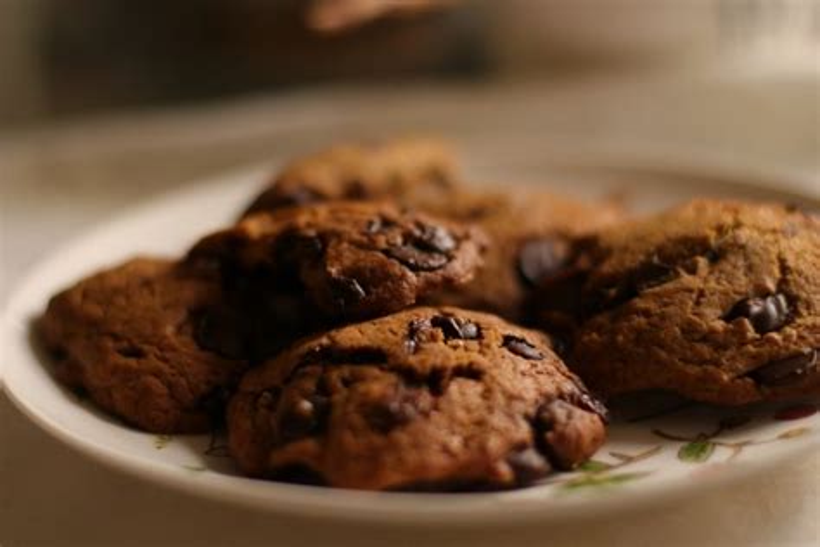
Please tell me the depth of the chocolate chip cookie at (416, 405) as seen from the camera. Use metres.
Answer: Somewhere near 0.275 m.
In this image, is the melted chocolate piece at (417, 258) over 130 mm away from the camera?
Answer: Yes.
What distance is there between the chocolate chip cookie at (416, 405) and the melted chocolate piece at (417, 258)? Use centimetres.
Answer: It comes to 4.1 cm.
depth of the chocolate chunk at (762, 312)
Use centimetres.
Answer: Somewhere near 29.7 cm.
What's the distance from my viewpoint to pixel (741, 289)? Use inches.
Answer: Roughly 11.9 in.
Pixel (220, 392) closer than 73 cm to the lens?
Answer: Yes.
